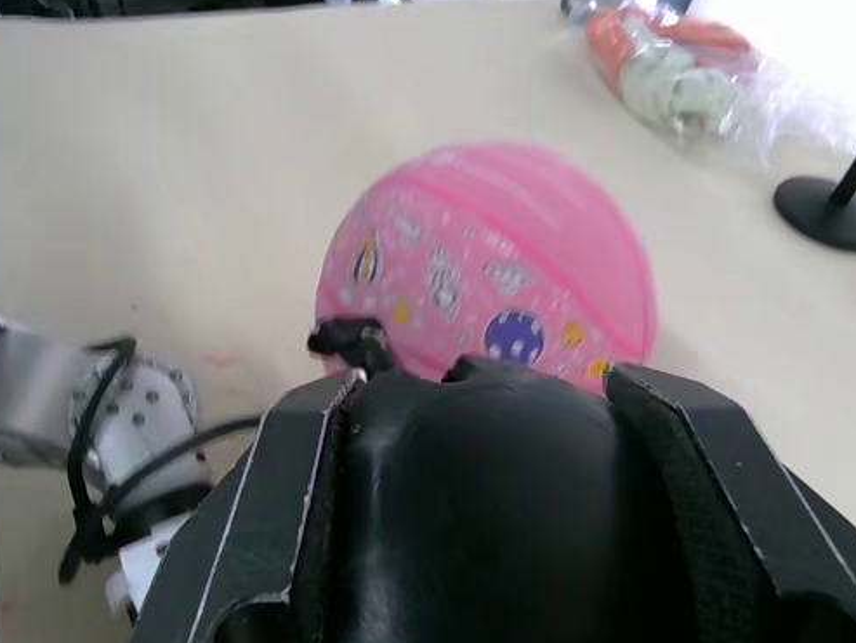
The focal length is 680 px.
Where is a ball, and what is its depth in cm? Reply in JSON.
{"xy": [476, 265], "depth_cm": 29.2}
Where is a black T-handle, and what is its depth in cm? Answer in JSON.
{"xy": [473, 543], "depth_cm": 6.8}
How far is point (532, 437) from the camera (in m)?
0.075
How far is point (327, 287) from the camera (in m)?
0.333
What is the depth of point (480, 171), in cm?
31.4
